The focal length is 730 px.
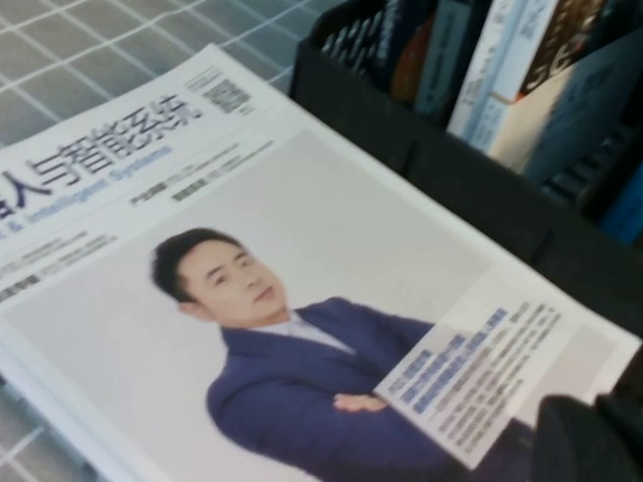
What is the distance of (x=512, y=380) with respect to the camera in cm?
33.4

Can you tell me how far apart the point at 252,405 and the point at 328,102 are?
183 mm

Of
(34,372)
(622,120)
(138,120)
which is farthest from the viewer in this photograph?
(622,120)

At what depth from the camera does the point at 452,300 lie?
0.36 m

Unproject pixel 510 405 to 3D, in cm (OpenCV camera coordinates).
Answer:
(8.3, 7.3, 32.5)

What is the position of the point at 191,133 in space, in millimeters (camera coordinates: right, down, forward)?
(-71, -59, 397)

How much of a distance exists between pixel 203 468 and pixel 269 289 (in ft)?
0.30

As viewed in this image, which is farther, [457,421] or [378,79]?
[378,79]

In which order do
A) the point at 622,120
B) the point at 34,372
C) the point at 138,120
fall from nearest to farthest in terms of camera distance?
the point at 34,372 → the point at 138,120 → the point at 622,120

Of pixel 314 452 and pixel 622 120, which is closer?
pixel 314 452

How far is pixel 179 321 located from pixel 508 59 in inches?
7.69

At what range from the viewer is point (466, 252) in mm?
378

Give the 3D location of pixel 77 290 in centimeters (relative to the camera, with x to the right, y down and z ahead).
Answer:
(-10.8, 2.2, 32.1)

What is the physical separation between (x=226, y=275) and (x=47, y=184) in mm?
100

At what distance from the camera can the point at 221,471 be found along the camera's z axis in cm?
28.1

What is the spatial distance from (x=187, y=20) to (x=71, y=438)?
1.166 feet

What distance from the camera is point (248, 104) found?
1.377ft

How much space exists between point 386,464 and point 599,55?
26.5 cm

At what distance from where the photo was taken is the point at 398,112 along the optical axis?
14.90 inches

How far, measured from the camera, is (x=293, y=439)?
0.29 m

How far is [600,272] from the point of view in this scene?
1.154 feet

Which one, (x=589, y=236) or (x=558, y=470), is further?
(x=589, y=236)

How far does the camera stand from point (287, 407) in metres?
0.30
